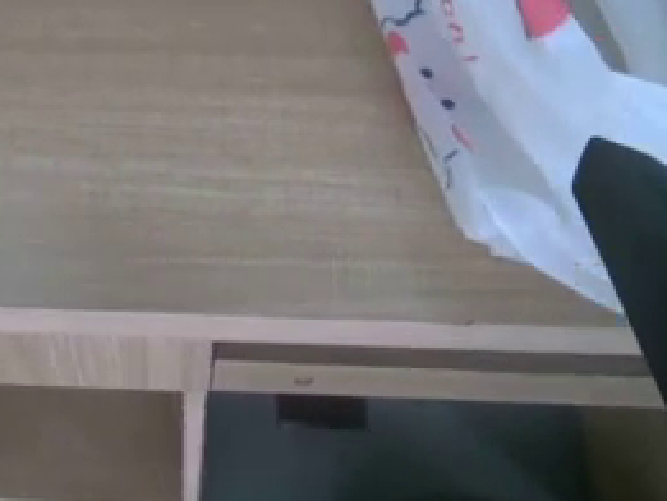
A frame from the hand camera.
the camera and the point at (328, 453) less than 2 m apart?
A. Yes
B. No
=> A
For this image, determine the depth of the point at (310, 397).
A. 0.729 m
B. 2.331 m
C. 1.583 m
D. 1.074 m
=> D
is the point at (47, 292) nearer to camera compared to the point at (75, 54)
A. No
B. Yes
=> B
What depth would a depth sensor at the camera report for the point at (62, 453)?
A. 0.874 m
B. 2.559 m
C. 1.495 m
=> A
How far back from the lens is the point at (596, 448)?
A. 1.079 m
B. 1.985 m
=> A
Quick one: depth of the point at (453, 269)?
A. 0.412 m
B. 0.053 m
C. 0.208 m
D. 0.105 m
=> A
